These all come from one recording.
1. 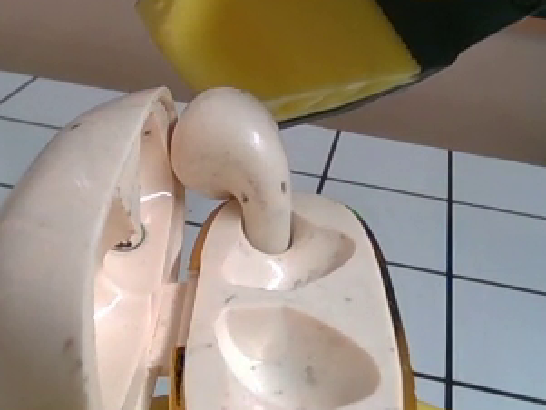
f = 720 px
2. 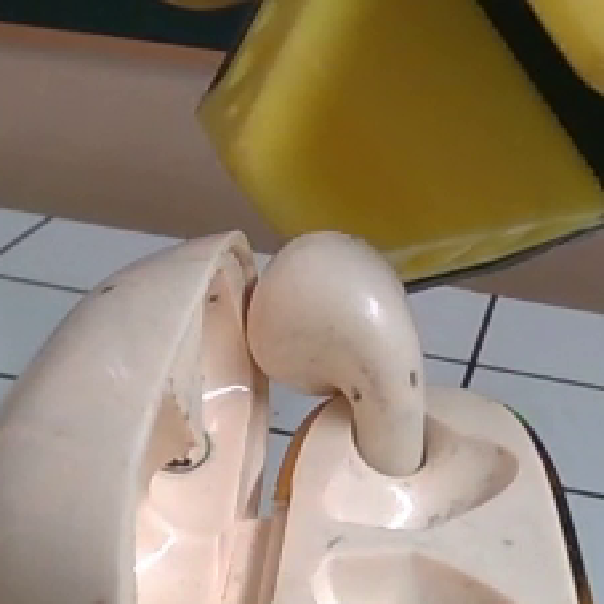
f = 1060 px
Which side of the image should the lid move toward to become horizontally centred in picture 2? right
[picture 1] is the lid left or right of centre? left
